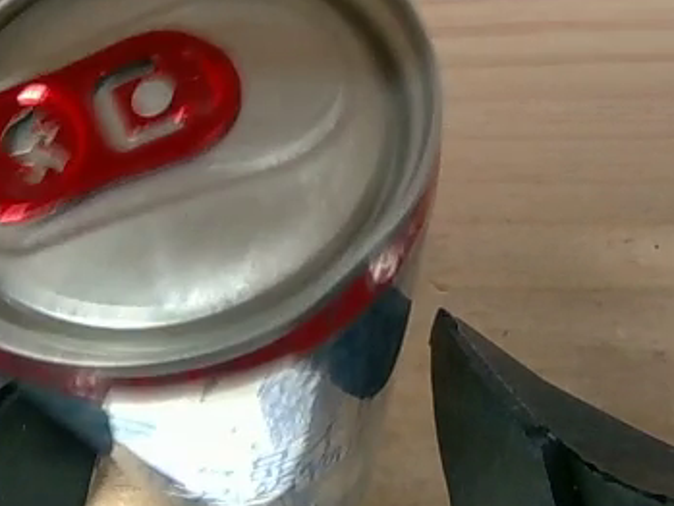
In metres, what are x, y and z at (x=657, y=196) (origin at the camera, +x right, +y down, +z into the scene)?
(0.089, -0.016, 0.214)

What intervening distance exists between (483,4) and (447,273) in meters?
0.103

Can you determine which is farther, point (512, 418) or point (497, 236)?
point (497, 236)

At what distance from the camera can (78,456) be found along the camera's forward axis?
126 mm

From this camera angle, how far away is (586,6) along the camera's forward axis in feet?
0.825

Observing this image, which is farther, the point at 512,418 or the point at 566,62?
the point at 566,62

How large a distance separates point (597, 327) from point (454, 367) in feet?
0.270

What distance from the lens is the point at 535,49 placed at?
244 millimetres

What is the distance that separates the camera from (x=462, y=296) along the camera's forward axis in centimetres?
20.0

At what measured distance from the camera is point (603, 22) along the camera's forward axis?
0.815ft

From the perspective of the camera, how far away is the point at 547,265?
205mm

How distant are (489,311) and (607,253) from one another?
0.037 meters

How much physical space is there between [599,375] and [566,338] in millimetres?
12

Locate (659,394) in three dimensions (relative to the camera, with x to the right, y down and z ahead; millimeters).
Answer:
(77, 34, 186)

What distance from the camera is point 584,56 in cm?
24.1

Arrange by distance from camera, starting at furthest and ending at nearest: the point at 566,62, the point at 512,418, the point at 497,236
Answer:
the point at 566,62
the point at 497,236
the point at 512,418

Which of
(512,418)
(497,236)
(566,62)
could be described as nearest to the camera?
(512,418)

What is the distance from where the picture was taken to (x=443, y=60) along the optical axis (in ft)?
0.796

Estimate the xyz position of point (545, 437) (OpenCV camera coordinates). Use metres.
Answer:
(0.023, 0.021, 0.087)

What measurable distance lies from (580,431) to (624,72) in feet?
0.579

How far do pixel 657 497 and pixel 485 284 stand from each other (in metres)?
0.141

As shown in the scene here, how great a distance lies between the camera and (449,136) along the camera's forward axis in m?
0.227
